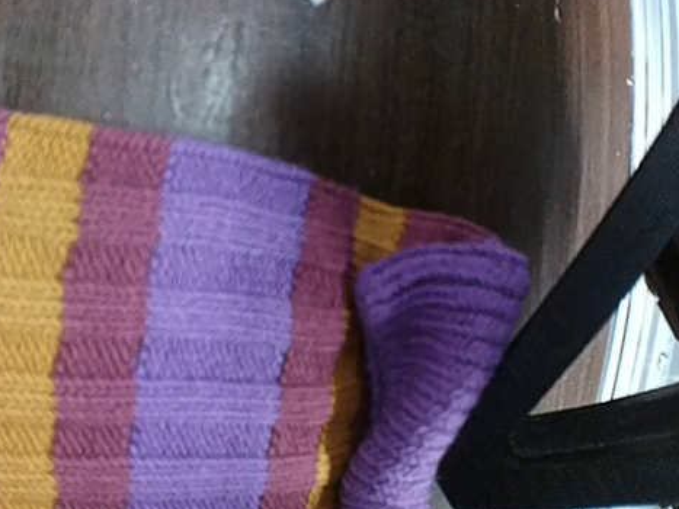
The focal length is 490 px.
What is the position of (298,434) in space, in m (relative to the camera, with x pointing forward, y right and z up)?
(0.072, -0.007, -0.028)

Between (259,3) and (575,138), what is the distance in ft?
0.354

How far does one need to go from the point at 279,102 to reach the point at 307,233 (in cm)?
2.0

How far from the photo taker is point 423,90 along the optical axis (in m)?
0.090

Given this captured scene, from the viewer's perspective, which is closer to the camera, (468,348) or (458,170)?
(468,348)

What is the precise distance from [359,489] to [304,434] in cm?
1.4

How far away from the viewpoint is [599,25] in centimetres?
14.1

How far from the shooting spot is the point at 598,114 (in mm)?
145

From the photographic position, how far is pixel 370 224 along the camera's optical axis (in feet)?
0.261

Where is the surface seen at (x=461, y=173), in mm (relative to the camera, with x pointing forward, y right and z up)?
(100, 26, 17)

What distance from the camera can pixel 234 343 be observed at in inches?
2.50

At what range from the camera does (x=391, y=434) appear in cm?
7.4

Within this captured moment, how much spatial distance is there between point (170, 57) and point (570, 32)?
121 millimetres

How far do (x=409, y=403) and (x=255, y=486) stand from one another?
2.7cm

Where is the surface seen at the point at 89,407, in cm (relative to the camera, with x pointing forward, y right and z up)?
(5.2, -3.0, -1.8)

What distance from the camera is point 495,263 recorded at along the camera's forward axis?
0.071 m

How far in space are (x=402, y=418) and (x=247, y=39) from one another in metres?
0.062

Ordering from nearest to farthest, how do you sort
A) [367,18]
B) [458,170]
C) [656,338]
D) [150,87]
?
[150,87] → [367,18] → [458,170] → [656,338]

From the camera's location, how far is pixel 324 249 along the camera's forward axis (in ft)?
0.242

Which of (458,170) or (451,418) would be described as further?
(458,170)

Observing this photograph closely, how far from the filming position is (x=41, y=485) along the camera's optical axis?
4.7 centimetres

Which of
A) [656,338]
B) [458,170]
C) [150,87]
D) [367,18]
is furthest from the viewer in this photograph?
[656,338]
